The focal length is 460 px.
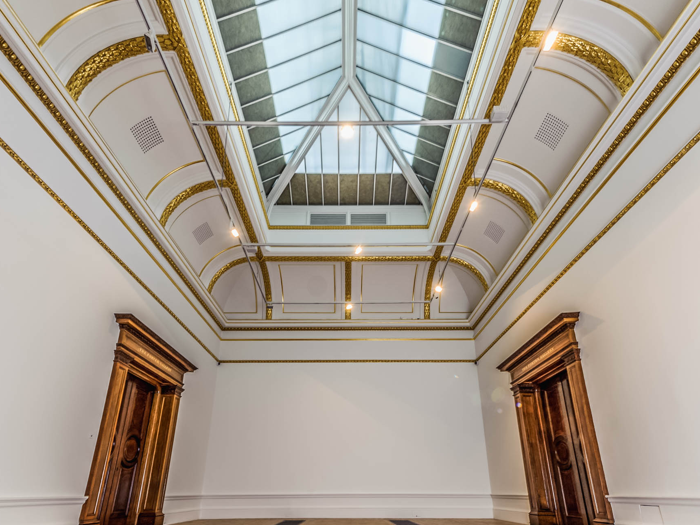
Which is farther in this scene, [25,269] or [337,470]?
[337,470]

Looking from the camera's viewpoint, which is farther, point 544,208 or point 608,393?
point 544,208

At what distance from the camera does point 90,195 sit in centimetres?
541

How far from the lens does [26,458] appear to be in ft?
14.2

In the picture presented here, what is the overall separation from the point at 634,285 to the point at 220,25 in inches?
233

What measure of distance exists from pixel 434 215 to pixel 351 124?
428 centimetres

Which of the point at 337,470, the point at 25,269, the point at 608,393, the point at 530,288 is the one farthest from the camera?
the point at 337,470

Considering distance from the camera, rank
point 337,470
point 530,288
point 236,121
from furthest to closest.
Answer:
point 337,470
point 530,288
point 236,121

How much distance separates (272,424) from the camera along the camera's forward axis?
994 cm

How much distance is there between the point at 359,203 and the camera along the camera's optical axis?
10465 mm

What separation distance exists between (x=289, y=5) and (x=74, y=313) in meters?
4.90

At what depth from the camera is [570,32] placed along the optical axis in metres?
5.12

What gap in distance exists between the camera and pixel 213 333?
10344mm

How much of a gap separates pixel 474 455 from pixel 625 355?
553 cm

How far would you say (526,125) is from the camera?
6.42 m

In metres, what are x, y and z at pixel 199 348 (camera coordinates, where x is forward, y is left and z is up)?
(9.35, 3.02, -1.72)

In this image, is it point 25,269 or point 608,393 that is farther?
point 608,393

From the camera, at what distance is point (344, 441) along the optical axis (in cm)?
978

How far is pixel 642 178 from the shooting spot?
4.75 m

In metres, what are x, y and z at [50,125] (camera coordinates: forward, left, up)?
(4.66, 2.96, 1.35)

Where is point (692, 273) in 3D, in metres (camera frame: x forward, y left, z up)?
(3.97, -3.01, -0.09)

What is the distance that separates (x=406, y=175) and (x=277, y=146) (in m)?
2.70

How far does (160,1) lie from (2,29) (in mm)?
1515
